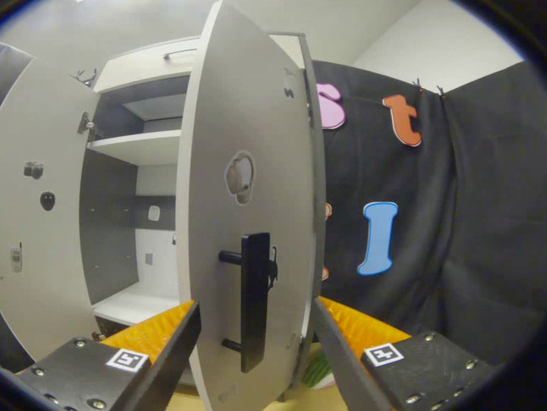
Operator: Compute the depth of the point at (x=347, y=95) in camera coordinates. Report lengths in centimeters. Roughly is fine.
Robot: About 78 centimeters from the camera.
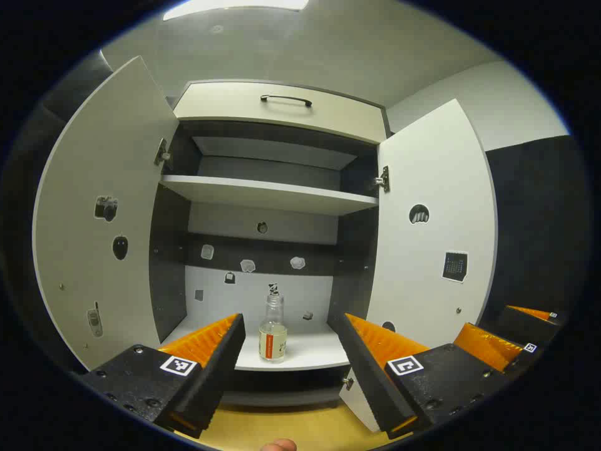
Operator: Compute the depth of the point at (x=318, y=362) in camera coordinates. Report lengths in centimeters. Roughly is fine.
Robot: About 35 centimeters from the camera.
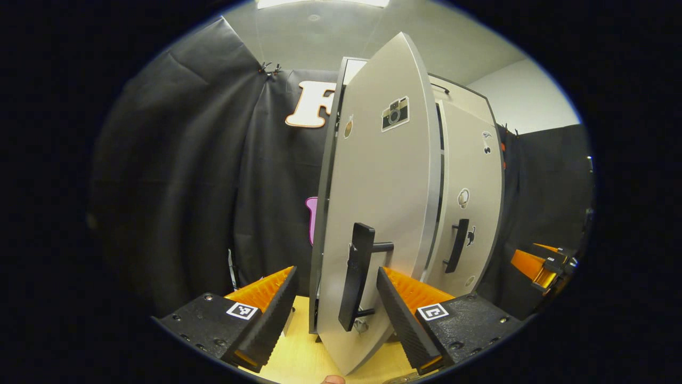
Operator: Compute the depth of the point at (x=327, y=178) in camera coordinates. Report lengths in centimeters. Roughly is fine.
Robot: About 32 centimeters from the camera.
